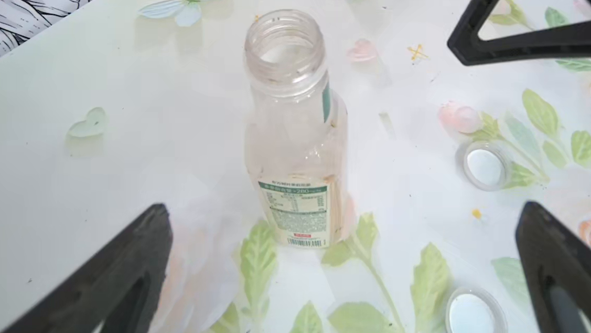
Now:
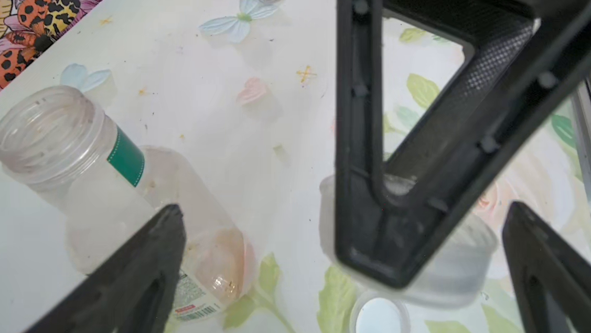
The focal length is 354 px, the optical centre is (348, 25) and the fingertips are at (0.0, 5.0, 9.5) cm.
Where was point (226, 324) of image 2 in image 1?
[323, 260]
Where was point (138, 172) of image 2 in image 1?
[329, 109]
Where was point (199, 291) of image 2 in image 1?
[323, 227]
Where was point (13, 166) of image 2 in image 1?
[258, 73]
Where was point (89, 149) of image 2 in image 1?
[317, 82]
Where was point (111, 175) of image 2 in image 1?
[318, 107]
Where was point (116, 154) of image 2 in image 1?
[324, 90]
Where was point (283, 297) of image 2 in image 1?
[378, 256]
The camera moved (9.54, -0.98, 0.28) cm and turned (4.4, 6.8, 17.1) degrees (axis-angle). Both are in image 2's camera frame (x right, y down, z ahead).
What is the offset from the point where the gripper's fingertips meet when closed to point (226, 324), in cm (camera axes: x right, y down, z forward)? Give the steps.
Match in image 1: (323, 260)
Lens distortion: small
Without the rotation = (323, 260) rotated by (-4.4, -6.8, -17.1) degrees = (358, 305)
Parallax in x = 358 - 226 = 132 px
Pixels from centre = 358 - 348 = 10 px
Depth = (focal length * move right - pixels from centre * move ahead) / parallax = (354 * 9.54 - 10 * 0.28) / 132 = (3377.16 - 2.8) / 132 = 3374.36 / 132 = 25.6 cm
Right of the camera ~ -8.8 cm
Down from the camera ~ 20.3 cm
From the fingertips = (right, down, depth) - fingertips = (-8.8, 20.3, 25.6) - (0.0, 5.0, 9.5) = (-8.8, 15.3, 16.1) cm
Between the fingers? no
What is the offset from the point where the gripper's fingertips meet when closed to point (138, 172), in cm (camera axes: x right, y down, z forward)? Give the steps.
Match in image 1: (329, 109)
Lens distortion: small
Without the rotation = (329, 109) rotated by (-4.4, -6.8, -17.1) degrees = (317, 147)
Parallax in x = 317 - 138 = 179 px
Pixels from centre = 317 - 348 = -31 px
Depth = (focal length * move right - pixels from centre * move ahead) / parallax = (354 * 9.54 - (-31) * 0.28) / 179 = (3377.16 - (-8.68)) / 179 = 3385.84 / 179 = 18.9 cm
Right of the camera ~ -11.3 cm
Down from the camera ~ 7.4 cm
From the fingertips = (right, down, depth) - fingertips = (-11.3, 7.4, 18.9) - (0.0, 5.0, 9.5) = (-11.3, 2.4, 9.4) cm
Between the fingers? no
